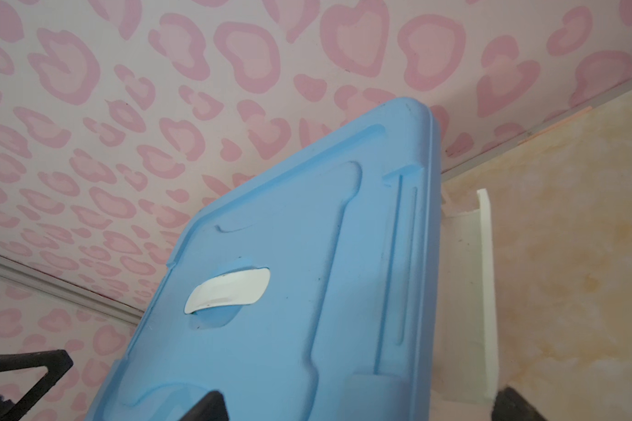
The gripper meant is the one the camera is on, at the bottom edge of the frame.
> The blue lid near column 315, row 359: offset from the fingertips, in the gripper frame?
left: 1.7 centimeters, then down: 2.3 centimeters, then forward: 3.8 centimeters
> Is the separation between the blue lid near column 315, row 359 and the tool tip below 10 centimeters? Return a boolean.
true
